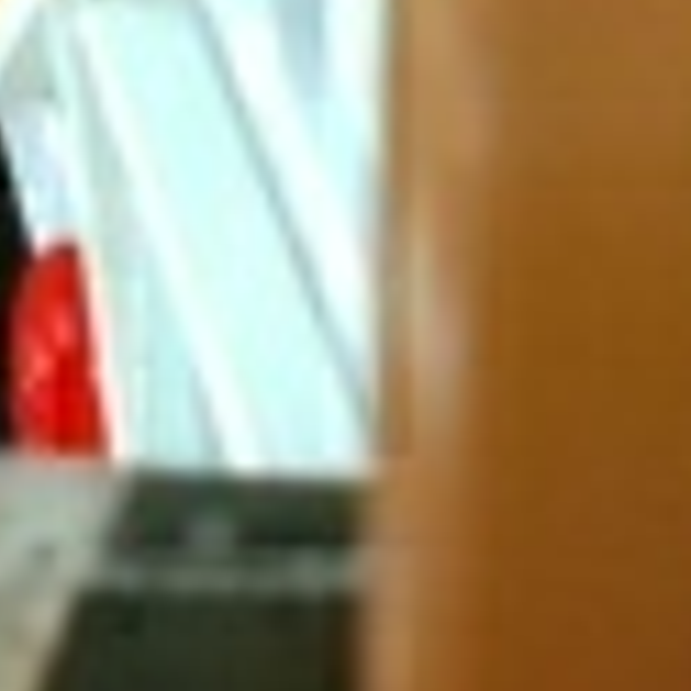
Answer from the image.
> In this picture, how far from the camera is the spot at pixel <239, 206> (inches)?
around 6.1 in
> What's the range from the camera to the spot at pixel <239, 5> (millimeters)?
around 161 mm
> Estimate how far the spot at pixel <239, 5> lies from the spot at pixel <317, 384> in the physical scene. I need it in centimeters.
around 3.9 cm
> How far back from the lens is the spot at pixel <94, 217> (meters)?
around 0.188 m
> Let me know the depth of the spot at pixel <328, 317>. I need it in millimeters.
around 149 mm
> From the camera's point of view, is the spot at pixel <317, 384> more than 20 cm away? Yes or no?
no
